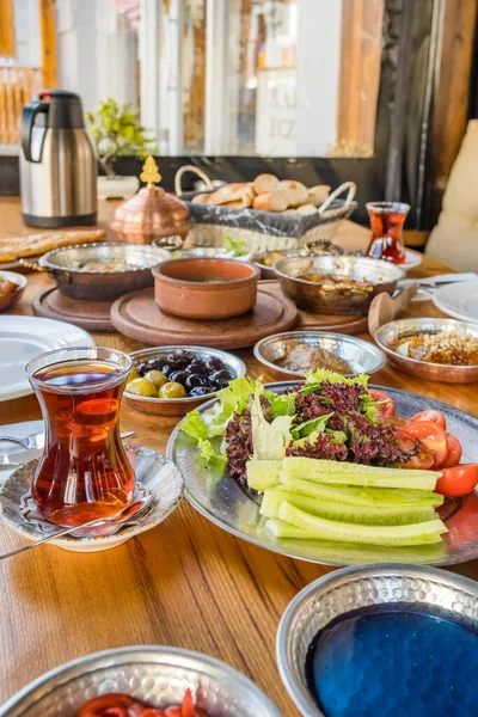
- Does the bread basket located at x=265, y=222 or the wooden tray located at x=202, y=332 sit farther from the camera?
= bread basket
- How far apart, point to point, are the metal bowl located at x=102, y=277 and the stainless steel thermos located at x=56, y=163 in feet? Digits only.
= 2.1
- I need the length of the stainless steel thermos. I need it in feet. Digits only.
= 0.8
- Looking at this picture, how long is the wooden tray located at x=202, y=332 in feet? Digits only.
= 0.8
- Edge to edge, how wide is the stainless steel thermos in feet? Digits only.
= 0.5
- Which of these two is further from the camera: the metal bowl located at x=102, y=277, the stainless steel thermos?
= stainless steel thermos
